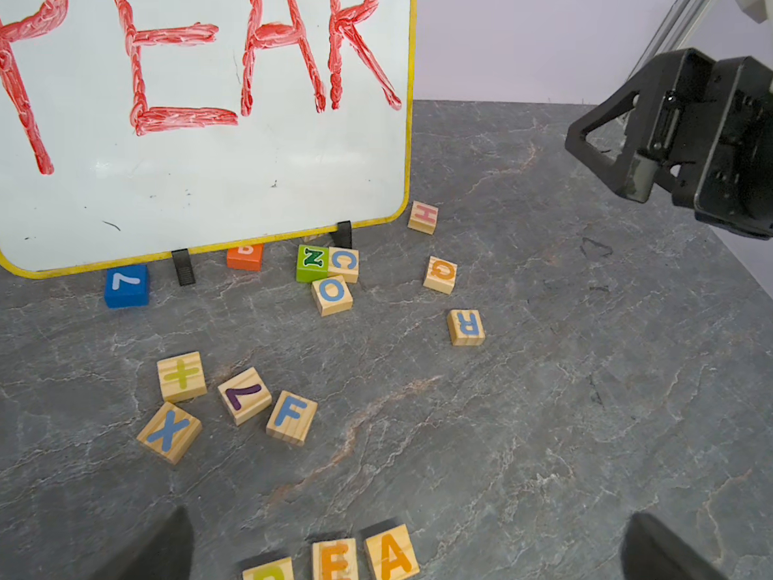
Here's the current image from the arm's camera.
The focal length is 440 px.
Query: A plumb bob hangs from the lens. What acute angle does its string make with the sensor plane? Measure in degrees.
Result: 51°
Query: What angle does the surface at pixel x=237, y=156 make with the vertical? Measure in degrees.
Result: 26°
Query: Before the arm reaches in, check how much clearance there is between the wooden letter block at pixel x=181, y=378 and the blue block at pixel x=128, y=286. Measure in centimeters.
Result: 6.0 centimeters
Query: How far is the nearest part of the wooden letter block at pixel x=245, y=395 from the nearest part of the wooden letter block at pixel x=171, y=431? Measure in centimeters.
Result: 2.2 centimeters
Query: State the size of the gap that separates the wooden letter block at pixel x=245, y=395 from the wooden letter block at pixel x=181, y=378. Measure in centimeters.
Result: 0.8 centimeters
